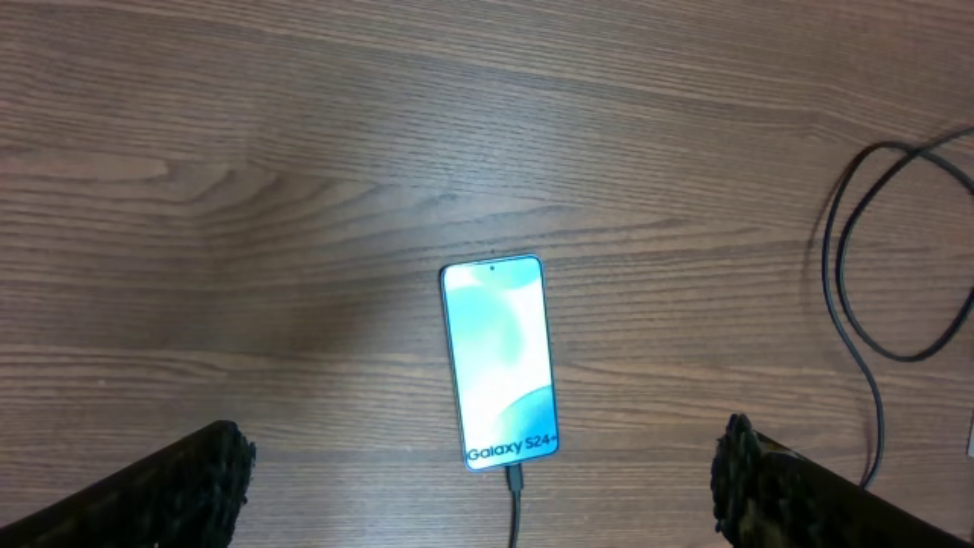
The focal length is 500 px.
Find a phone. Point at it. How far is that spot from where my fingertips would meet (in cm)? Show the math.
Where the fingertips would meet: at (482, 450), depth ~ 9.5 cm
Phone: at (492, 288), depth ~ 36.1 cm
Forward = object depth - fingertip depth = 36.1 - 9.5 = 26.6 cm
Right of the fingertips ~ 0.5 cm
Down from the fingertips ~ -2.4 cm
Distance = sqrt(forward**2 + right**2 + down**2) = sqrt(26.6**2 + 0.5**2 + (-2.4)**2) = 26.7 cm
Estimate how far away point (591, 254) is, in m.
0.383
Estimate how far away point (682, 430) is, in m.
0.422
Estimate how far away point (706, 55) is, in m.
0.386
